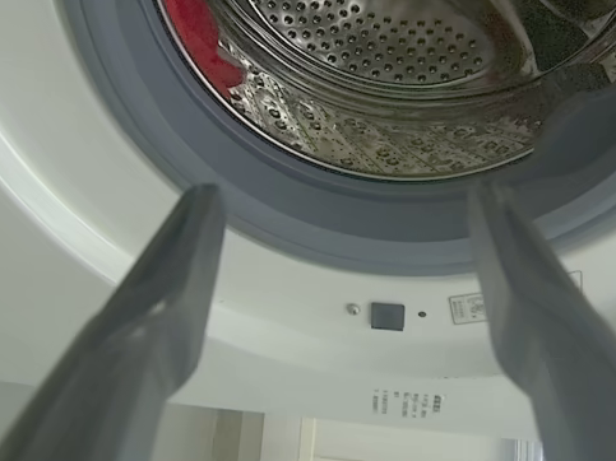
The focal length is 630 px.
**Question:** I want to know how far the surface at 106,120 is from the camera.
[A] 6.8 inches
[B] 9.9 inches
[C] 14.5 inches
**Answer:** [C]

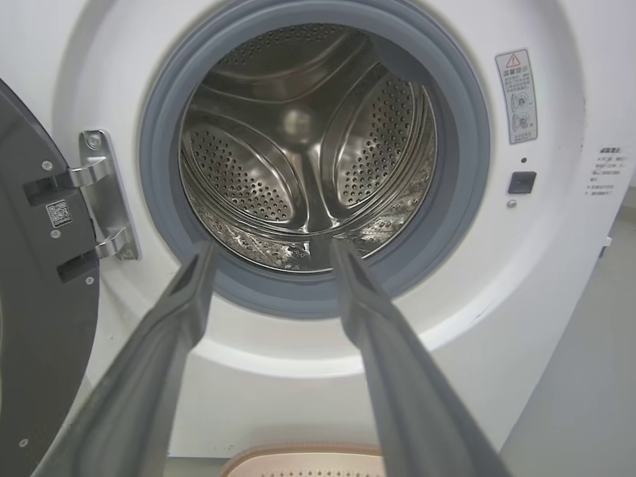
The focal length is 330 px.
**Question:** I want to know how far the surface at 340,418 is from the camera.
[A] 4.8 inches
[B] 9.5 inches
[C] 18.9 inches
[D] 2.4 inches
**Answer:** [C]

